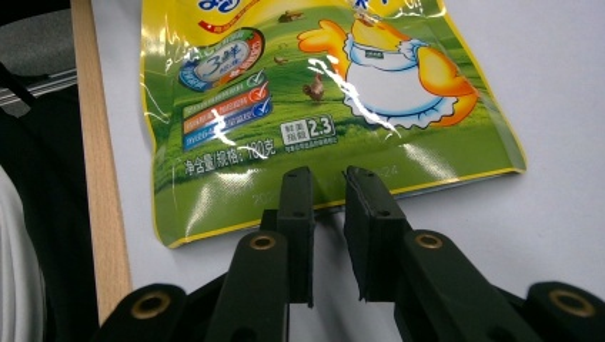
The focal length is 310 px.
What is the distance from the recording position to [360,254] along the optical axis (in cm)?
7.7

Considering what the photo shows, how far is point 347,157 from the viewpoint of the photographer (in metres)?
0.106

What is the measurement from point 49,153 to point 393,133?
0.245m

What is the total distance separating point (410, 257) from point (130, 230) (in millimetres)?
102

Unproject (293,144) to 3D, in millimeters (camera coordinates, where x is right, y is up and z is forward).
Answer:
(-3, 9, 108)

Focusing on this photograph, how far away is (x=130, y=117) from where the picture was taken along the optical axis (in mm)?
146

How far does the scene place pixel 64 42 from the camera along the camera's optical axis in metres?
1.257

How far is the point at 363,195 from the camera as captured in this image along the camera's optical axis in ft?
0.254

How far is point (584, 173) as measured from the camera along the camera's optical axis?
4.79 inches

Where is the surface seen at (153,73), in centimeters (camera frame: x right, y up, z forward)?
(-6.9, 4.5, 14.3)

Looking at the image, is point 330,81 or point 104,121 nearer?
point 330,81

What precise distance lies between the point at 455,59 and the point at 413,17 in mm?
30

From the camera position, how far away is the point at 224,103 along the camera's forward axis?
11.7 centimetres

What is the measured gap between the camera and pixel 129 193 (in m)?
0.125

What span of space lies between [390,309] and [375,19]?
0.121 meters

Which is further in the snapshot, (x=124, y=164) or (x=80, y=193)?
(x=80, y=193)

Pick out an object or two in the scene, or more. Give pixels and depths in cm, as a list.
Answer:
- pouch (314, 121): 10.9 cm

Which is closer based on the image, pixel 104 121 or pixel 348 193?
pixel 348 193
